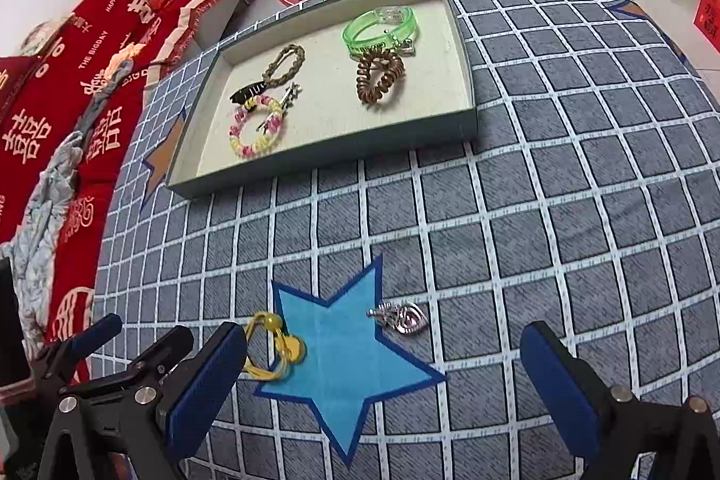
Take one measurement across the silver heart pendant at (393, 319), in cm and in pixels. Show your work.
Physical span ≈ 3.3 cm
Edge pixels: (373, 319), (428, 319)
Apparent span = 428 - 373 = 55 px
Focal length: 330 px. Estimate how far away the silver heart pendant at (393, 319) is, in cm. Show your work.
Depth = focal length * physical span / apparent span = 330 * 3.3 / 55 = 19.8 cm
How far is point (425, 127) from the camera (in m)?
0.201
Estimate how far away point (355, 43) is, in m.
0.261
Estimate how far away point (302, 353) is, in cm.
20.0
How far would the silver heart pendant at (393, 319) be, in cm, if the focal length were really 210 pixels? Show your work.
Depth = focal length * physical span / apparent span = 210 * 3.3 / 55 = 12.6 cm
